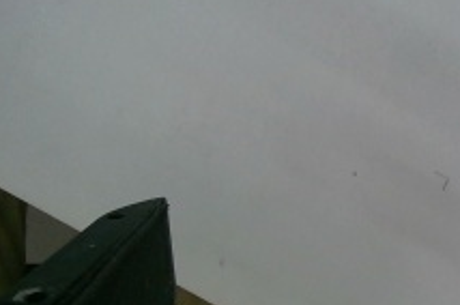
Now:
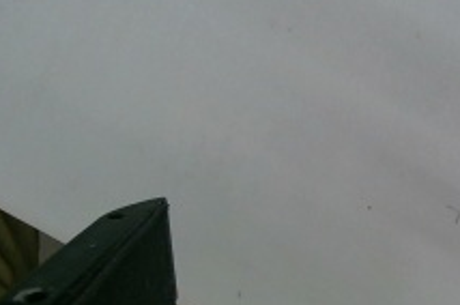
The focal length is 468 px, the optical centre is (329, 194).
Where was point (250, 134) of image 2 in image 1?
[234, 98]
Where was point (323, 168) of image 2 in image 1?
[309, 134]
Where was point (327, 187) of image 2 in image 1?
[313, 154]
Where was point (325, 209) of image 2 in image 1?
[311, 176]
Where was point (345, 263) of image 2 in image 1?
[330, 231]
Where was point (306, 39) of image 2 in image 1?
[292, 1]
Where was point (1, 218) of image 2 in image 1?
out of view
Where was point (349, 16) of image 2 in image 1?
out of view
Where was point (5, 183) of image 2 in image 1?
out of view
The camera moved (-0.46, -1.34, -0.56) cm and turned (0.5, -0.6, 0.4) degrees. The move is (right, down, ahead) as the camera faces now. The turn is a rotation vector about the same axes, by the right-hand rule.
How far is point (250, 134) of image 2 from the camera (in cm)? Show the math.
Same point in image 1: (234, 98)
Lens distortion: small
Corrected for the turn = (234, 98) rotated by (-0.5, 0.6, -0.4) degrees = (239, 103)
Shift in y = 103 - 134 = -31 px
Pixels from centre = 103 - 194 = -91 px
Depth = (focal length · move down - pixels from centre · move ahead) / shift = (468 · (-1.34) - (-91) · (-0.56)) / (-31) = (-627.12 - 50.96) / (-31) = -678.08 / (-31) = 21.9 cm
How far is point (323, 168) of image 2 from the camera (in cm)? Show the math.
Same point in image 1: (309, 134)
Lens distortion: small
Corrected for the turn = (309, 134) rotated by (-0.5, 0.6, -0.4) degrees = (314, 138)
Shift in y = 138 - 168 = -30 px
Pixels from centre = 138 - 194 = -56 px
Depth = (focal length · move down - pixels from centre · move ahead) / shift = (468 · (-1.34) - (-56) · (-0.56)) / (-30) = (-627.12 - 31.36) / (-30) = -658.48 / (-30) = 21.9 cm
